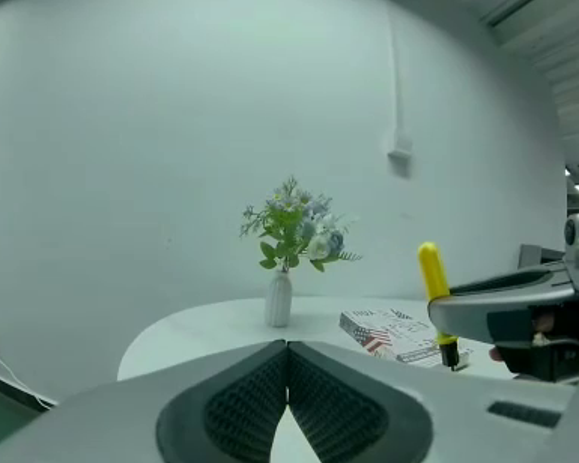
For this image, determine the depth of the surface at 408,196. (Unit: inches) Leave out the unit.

33

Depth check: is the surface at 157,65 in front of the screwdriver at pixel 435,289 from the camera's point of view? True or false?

false

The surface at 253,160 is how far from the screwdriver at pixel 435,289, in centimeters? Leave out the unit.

66

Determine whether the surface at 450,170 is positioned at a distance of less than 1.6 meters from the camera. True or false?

true

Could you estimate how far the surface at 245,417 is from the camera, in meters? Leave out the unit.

0.07

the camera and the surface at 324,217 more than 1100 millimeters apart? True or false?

false

